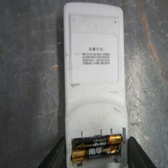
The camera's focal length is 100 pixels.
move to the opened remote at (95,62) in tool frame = left by 1 millimeter, then up by 66 millimeters, then forward by 26 millimeters
